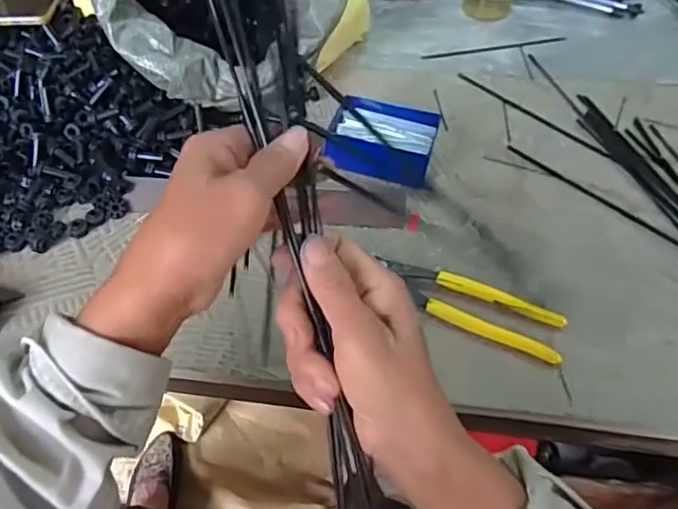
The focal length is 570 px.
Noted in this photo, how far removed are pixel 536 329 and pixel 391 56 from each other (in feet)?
1.487

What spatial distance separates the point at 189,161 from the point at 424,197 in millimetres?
374

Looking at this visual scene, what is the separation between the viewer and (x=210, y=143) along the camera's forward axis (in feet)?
0.873

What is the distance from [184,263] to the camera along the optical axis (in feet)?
0.787

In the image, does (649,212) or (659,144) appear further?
(659,144)

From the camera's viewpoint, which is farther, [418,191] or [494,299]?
[418,191]

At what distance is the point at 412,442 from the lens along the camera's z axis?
11.13 inches

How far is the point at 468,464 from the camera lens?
0.938ft

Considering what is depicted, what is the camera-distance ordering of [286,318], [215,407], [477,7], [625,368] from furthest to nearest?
[215,407]
[477,7]
[625,368]
[286,318]

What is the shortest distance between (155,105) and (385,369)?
0.445 m

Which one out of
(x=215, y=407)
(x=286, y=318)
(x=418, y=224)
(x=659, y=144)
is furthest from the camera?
(x=215, y=407)

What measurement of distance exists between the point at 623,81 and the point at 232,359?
651 mm

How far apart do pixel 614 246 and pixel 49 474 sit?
20.47 inches

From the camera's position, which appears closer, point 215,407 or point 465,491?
point 465,491

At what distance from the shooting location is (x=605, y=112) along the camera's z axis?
0.759m

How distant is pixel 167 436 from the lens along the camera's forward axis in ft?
3.471

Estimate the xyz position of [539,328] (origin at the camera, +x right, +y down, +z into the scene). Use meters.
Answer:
(0.163, 0.059, 0.529)

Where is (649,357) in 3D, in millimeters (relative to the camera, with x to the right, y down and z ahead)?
(245, 80, 527)

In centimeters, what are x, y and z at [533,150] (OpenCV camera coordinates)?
(21.6, -12.2, 69.1)

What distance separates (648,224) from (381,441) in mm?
442

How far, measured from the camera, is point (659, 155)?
70.3 centimetres

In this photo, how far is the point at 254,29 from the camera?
0.736 m

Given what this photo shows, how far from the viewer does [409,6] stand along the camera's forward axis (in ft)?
2.995
